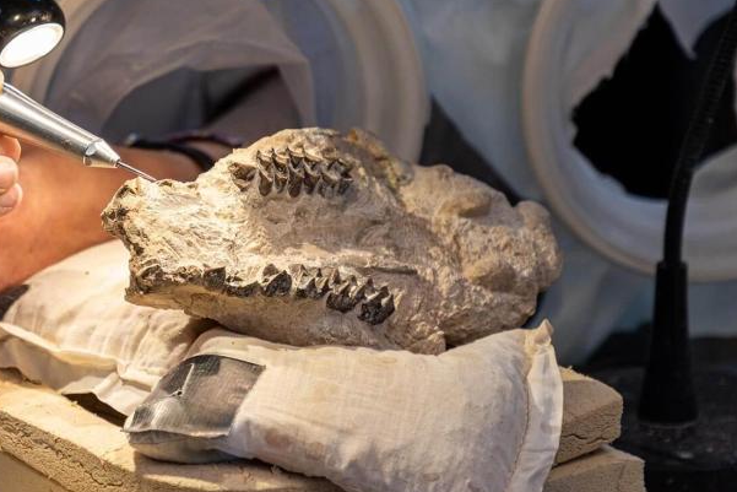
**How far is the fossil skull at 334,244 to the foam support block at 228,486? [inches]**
4.5 inches

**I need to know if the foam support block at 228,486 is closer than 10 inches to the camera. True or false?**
false

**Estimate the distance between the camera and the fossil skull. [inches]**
30.6 inches

